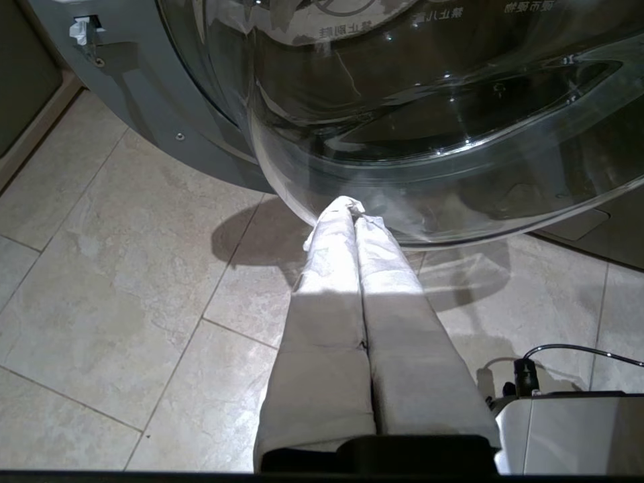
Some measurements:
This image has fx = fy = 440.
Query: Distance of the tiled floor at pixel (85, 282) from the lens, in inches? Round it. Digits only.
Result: 30
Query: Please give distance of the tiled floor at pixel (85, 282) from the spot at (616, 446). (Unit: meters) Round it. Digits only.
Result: 0.81
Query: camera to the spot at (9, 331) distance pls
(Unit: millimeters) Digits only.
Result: 735
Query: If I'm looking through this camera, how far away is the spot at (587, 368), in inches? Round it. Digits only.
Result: 29
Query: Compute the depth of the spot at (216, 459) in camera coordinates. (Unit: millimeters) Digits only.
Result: 669
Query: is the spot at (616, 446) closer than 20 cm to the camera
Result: no
